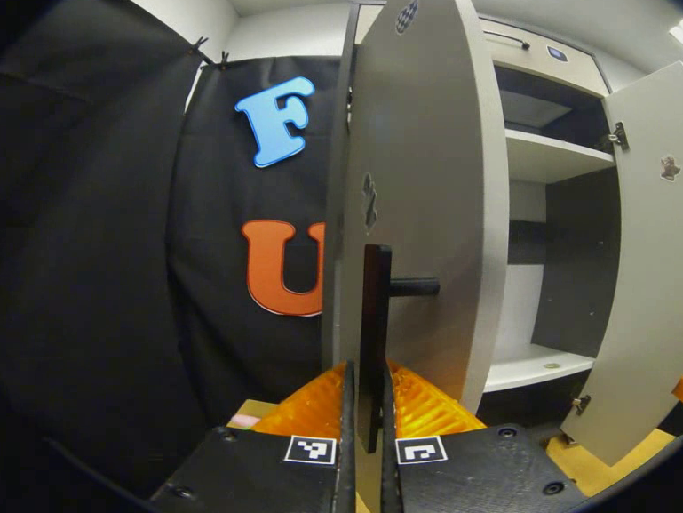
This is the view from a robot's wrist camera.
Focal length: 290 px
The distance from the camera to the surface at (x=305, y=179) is seventy-six centimetres.
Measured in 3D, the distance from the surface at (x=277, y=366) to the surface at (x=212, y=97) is ninety-nine centimetres.
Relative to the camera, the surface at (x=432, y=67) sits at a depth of twelve centimetres.
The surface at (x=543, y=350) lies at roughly forty-eight centimetres from the camera.
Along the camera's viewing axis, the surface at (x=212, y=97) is seventy-two centimetres out.
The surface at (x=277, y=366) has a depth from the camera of eighty-one centimetres.
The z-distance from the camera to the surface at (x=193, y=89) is seventy centimetres.
